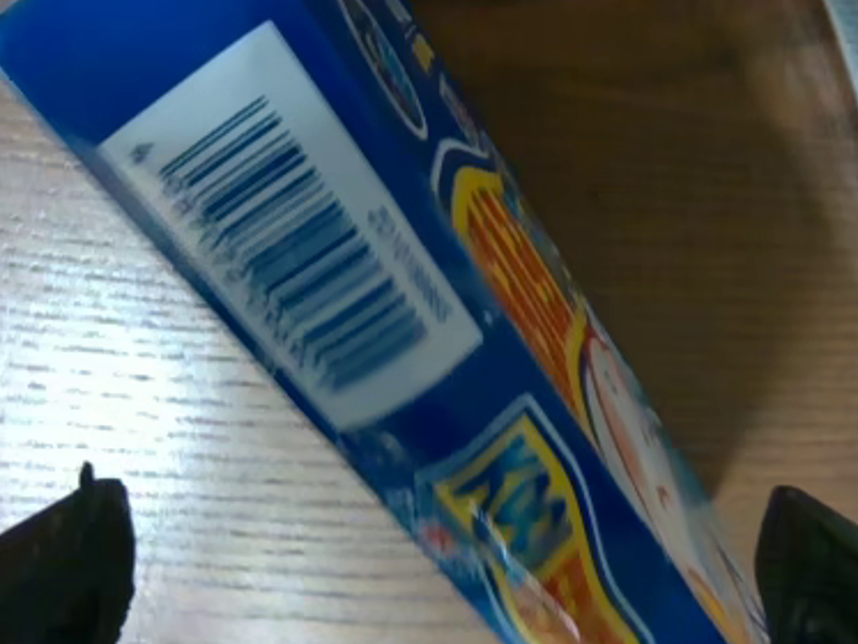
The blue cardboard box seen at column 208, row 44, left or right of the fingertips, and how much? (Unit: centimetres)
1.9 cm left.
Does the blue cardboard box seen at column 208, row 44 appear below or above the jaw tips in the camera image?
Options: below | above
above
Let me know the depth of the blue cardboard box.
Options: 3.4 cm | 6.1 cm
6.1 cm
